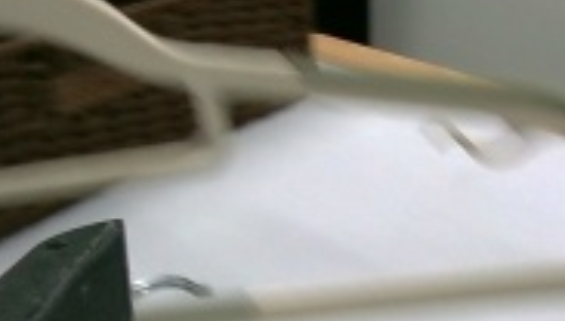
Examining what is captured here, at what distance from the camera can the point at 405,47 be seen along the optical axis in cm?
183.0

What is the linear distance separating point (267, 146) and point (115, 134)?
0.116m

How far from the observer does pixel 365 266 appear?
39.0 centimetres

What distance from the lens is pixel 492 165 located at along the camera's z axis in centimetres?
47.2

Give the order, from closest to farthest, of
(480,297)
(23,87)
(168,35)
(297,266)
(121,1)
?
(480,297)
(297,266)
(23,87)
(168,35)
(121,1)

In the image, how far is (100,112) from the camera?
470 millimetres

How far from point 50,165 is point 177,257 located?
111mm

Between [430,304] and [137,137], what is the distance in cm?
25.0

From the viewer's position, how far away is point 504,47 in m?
1.625

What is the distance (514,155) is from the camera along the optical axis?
47.8 cm

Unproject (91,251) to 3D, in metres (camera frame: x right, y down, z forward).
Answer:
(-0.024, 0.012, 0.087)

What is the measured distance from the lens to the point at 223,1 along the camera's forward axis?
0.507 m

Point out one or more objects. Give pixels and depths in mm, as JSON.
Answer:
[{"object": "brown woven basket", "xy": [69, 91], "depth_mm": 450}]

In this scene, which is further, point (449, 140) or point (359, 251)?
point (449, 140)

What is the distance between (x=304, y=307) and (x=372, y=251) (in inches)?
2.44

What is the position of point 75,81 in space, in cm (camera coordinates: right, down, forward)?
(-13.3, -5.0, 45.1)

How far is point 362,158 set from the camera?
49.9 cm
